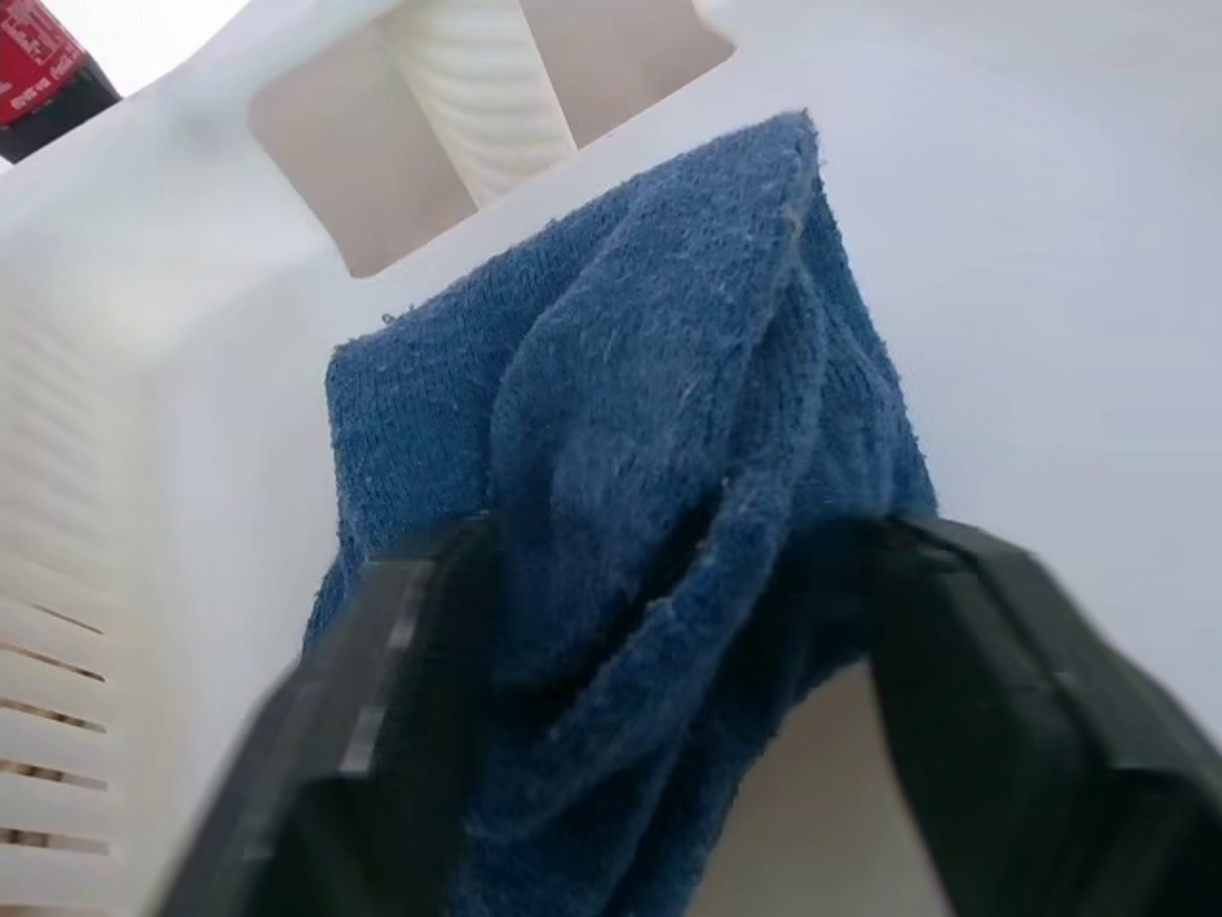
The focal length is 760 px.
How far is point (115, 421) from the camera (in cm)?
16.8
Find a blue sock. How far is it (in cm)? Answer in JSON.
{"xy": [631, 423], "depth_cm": 8.4}
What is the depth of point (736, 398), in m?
0.082
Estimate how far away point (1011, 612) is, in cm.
6.8
